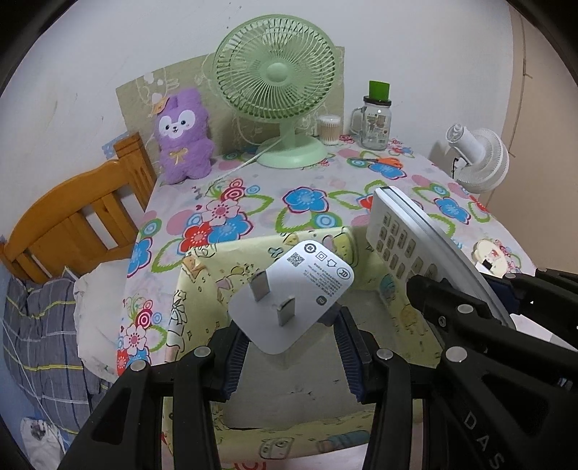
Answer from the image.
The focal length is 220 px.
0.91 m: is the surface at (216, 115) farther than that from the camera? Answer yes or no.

No

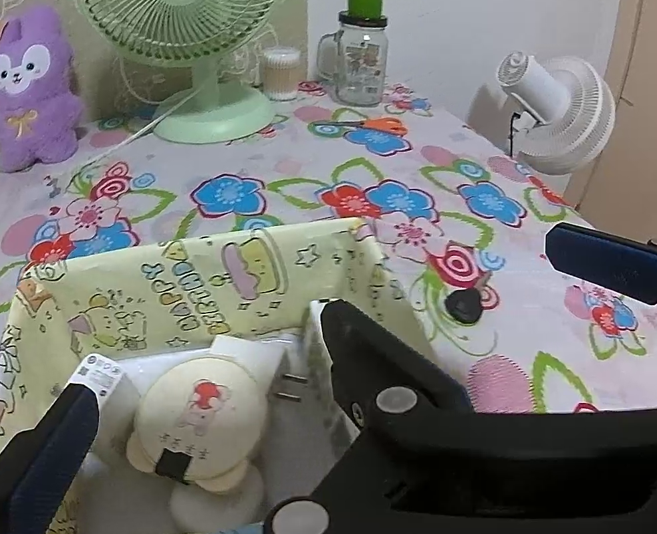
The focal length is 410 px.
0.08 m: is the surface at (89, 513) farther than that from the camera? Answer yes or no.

Yes

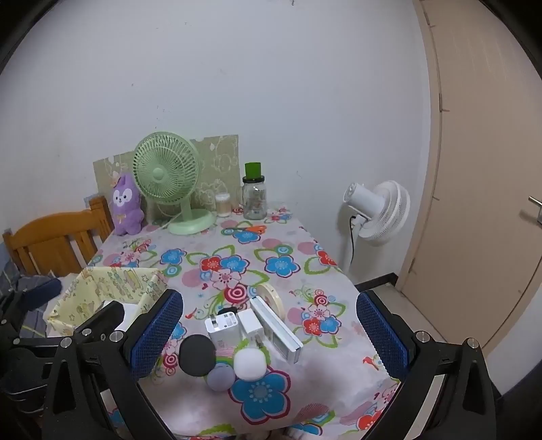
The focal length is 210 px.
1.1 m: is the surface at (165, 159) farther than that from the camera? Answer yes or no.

No

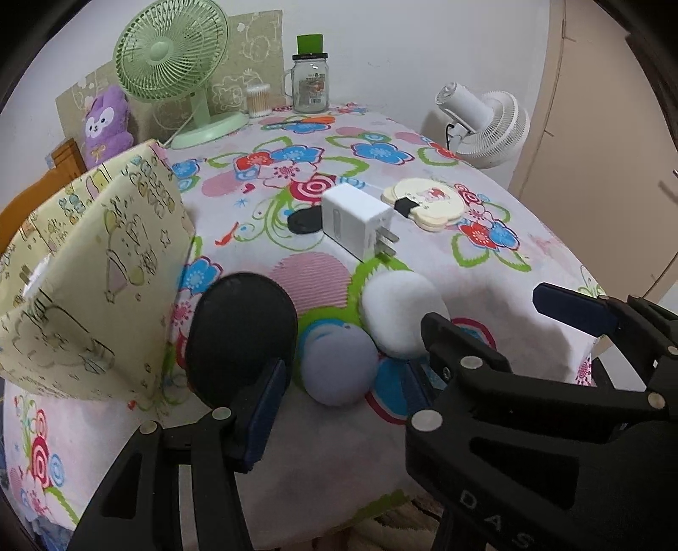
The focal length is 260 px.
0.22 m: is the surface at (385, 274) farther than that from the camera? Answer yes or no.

No

